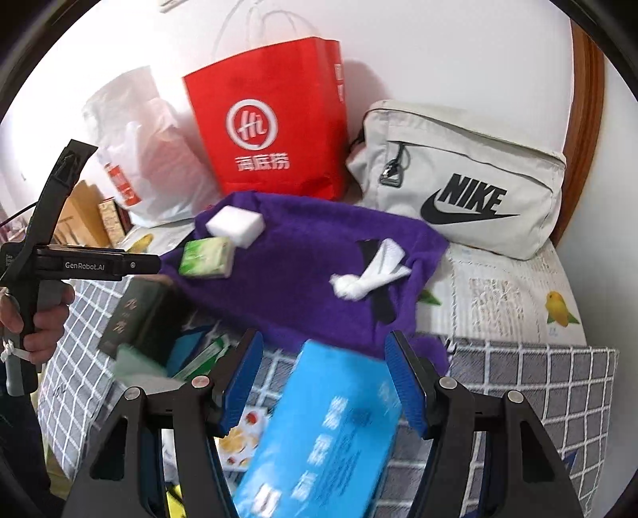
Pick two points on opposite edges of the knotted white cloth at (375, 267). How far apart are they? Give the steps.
Physical size ≈ 9.2 cm
Edge pixels: (333, 289), (404, 253)
Size in pixels = √((404 − 333)² + (289 − 253)²) = 80 px
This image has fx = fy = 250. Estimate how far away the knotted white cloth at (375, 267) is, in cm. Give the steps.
Distance = focal length × physical size / size in pixels = 250 × 9.2 / 80 = 28.8 cm
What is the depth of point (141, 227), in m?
0.452
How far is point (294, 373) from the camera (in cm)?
17.2
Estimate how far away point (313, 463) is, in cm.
12.2
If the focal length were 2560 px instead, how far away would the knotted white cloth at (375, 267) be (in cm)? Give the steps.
Distance = focal length × physical size / size in pixels = 2560 × 9.2 / 80 = 294.4 cm
